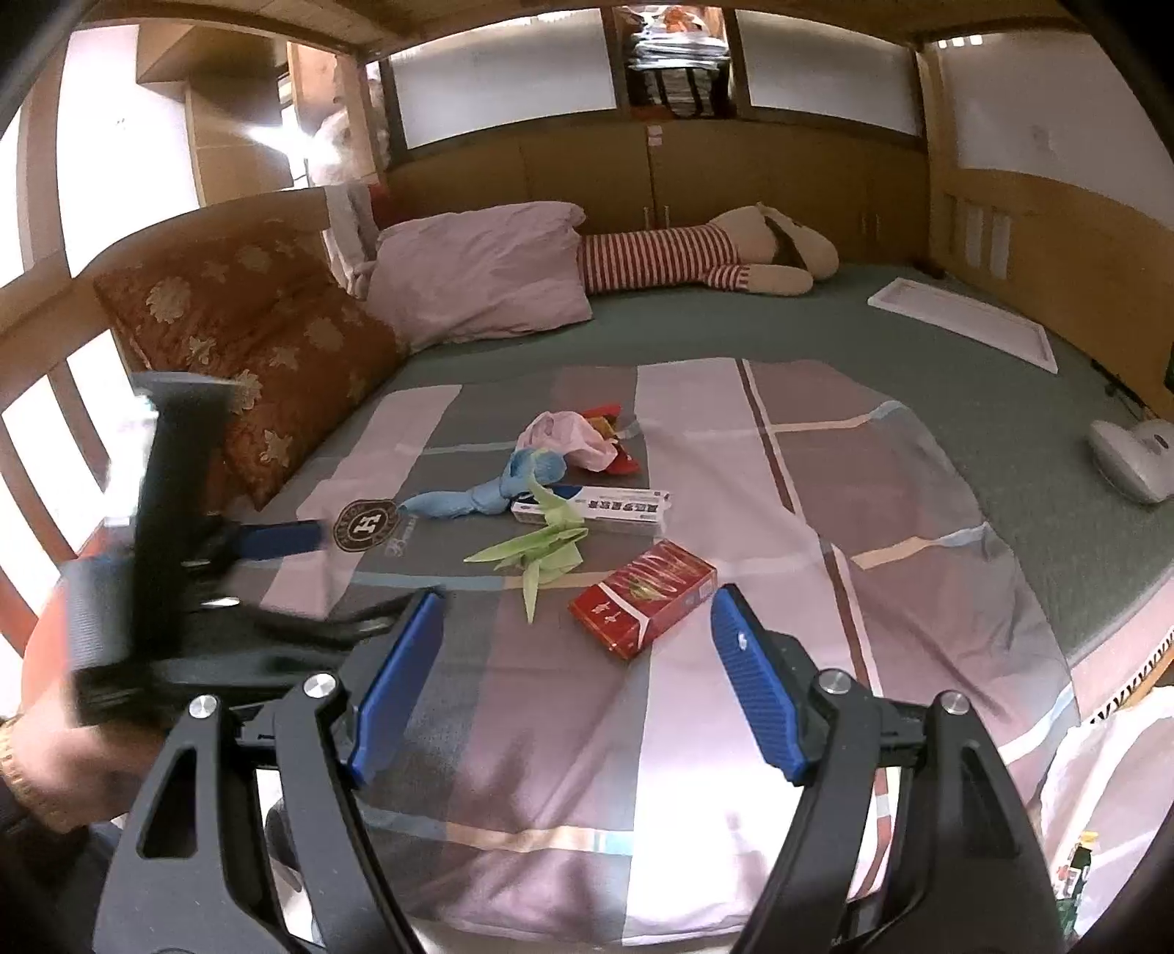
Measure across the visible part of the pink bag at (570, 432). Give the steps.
True size ≈ 4.1 cm
Endpoints: (564, 457), (575, 412)
Size in pixels = √((575 - 564)² + (457 - 412)²) = 46 px
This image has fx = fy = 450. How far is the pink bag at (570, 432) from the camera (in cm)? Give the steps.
Distance = focal length × true size / size in pixels = 450 × 4.1 / 46 = 40.1 cm
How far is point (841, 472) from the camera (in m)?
0.40
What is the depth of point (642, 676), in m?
0.27
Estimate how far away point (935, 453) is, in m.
0.38
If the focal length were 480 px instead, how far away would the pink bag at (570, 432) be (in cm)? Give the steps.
Distance = focal length × true size / size in pixels = 480 × 4.1 / 46 = 42.8 cm
